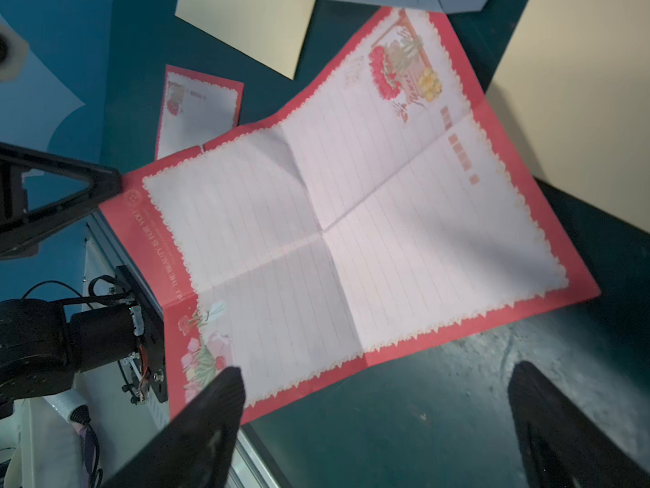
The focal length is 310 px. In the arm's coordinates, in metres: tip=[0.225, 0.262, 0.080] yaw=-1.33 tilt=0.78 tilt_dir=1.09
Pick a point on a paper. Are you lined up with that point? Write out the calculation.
Paper: at (355, 232)
Going straight down, the gripper lands at: (453, 325)
Gap right in the picture ≈ -0.060 m
Gap up in the picture ≈ 0.040 m
Picture right, in the arm's axes = (cos(yaw), sin(yaw)) = (cos(-1.33), sin(-1.33)) = (0.238, -0.971)
Picture up, in the arm's axes = (-sin(yaw), cos(yaw)) = (0.971, 0.238)
Move = gap right · picture right + gap up · picture up = -0.060 · (0.238, -0.971) + 0.040 · (0.971, 0.238) = (0.025, 0.068) m
Goal = tip + move = (0.225, 0.262) + (0.025, 0.068) = (0.250, 0.330) m
Length of the move = √(0.025² + 0.068²) = 0.072 m
Lined up (within 0.02 m)? 0.072 ≥ 0.02, so no
